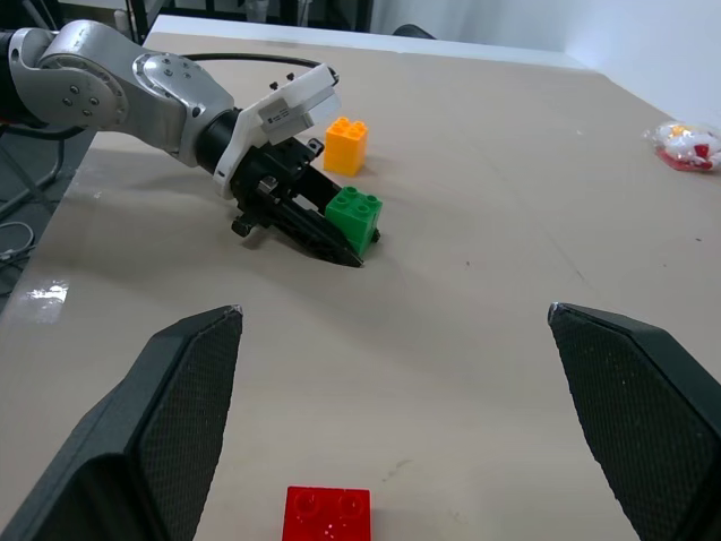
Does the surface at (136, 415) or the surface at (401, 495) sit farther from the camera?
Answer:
The surface at (401, 495).
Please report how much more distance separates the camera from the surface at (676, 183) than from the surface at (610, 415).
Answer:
42.2 centimeters.
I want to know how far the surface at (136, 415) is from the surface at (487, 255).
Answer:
31.1 centimeters.
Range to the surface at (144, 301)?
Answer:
25.9 centimeters.
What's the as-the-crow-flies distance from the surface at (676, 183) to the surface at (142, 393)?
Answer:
59.6 centimeters.
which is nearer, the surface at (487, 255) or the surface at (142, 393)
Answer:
The surface at (142, 393).
